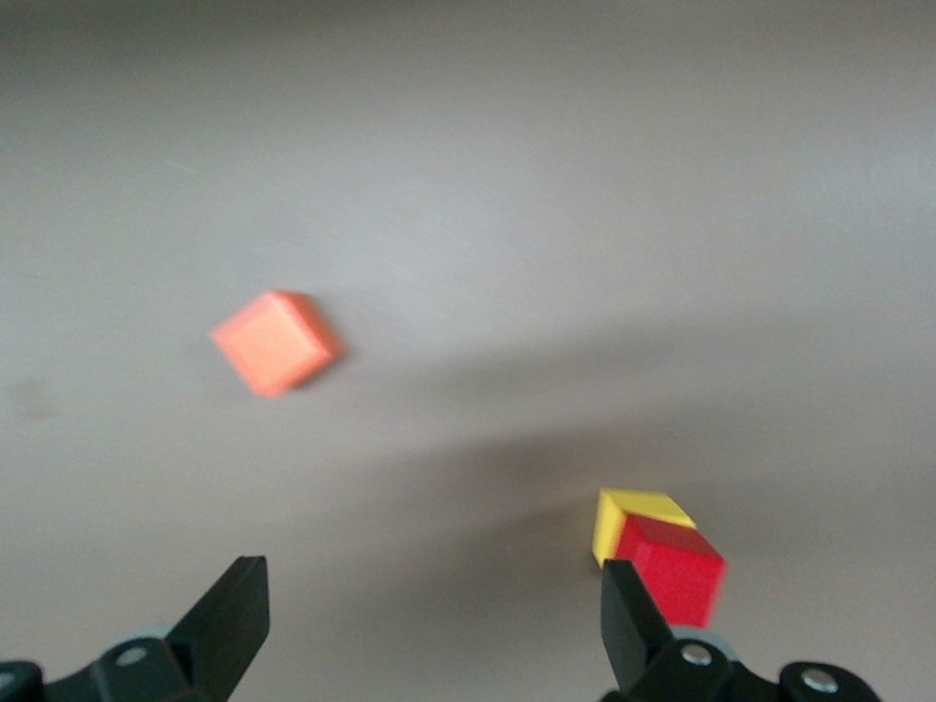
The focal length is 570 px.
What forward advance puts the fingertips level with the red block at pixel (x=680, y=569)?
1. 5.1 cm 2. 15.5 cm 3. 27.0 cm 4. 8.9 cm
2
To center the gripper on the red block at pixel (x=680, y=569), go left or right?
1. left 2. right
2
